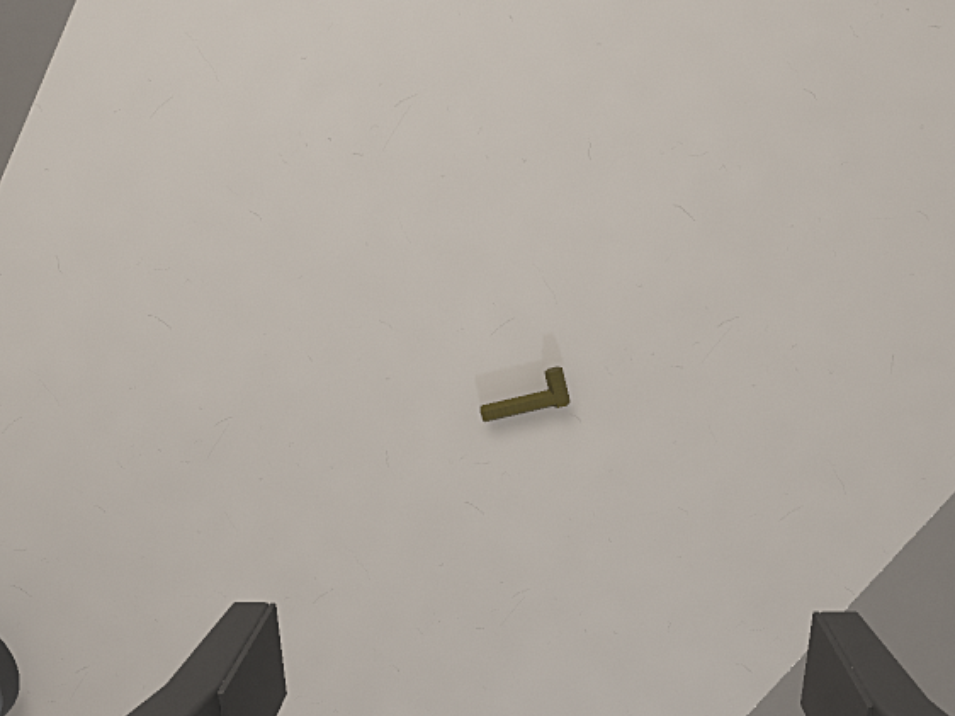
Prompt: How far should the end effector advance along its axis to be level with the hex key in m?
Response: About 0.272 m

Prompt: What translation of the gripper, in its own frame, lands the fingertips on the spot at pixel (x=904, y=262) in m?
Response: Right by 0.181 m, then up by 0.027 m, then forward by 0.285 m

Prompt: Identify whether the spot at pixel (x=875, y=504) is left or right of the gripper in the image.
Response: Right

Prompt: Is the target, the spot at pixel (x=36, y=511), left or right of where the fingers are?
Response: Left

Prompt: How far left or right should I steer the arm to line up with the hex key in m?
Response: Left by 0.005 m

